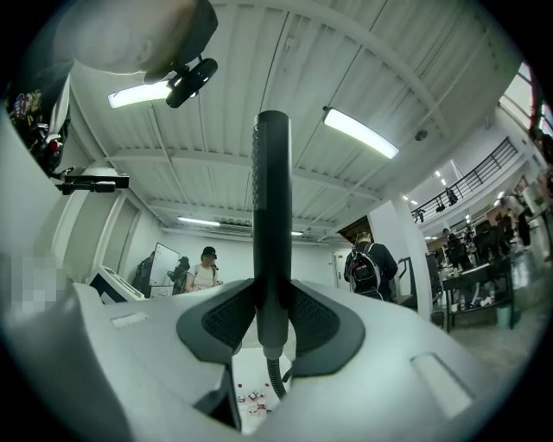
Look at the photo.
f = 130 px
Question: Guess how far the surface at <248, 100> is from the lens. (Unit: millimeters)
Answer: ~1178 mm.

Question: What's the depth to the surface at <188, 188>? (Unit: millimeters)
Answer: ~2598 mm.

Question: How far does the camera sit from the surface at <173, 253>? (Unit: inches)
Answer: ~108.9 in.

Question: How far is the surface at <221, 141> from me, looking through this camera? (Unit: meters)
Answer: ~1.644 m.

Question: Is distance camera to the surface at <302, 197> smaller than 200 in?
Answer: Yes.

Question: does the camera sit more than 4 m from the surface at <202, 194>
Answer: No.

